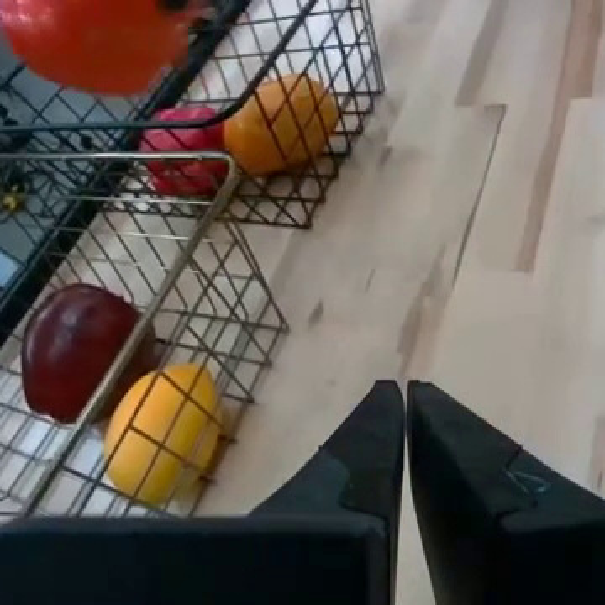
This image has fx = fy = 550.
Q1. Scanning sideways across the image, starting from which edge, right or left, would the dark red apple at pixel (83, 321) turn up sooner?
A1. Left.

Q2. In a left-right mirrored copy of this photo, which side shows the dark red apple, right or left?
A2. Right.

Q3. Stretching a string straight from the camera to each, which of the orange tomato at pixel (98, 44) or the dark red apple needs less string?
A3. The orange tomato.

